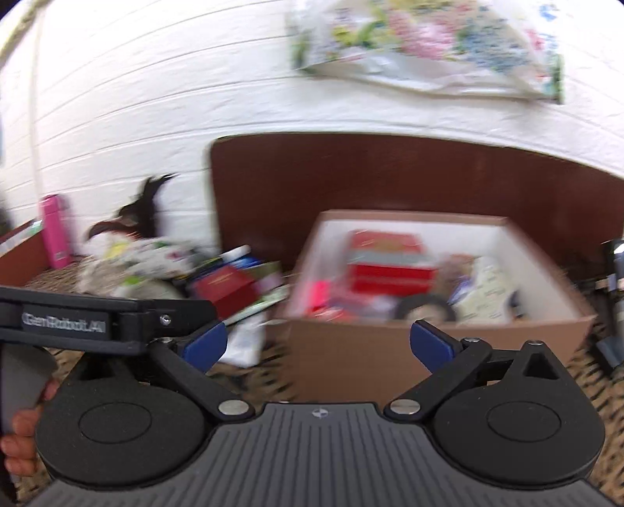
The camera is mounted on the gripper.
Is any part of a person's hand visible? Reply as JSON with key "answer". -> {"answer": "yes"}
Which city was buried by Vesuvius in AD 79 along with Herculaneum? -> Pompeii
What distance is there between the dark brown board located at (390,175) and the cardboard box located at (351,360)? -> around 298 mm
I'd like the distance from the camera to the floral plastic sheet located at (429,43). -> around 322 mm
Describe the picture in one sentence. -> A black gripper with blue tips faces an open box of assorted items, with a pile of clutter to its left, on an animal-print cover in front of a dark brown headboard and a white wall.
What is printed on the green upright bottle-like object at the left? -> It's pink, not green; no print is readable.
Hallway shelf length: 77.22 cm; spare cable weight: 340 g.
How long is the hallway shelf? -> 77.22 cm
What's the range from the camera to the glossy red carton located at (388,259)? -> around 346 mm
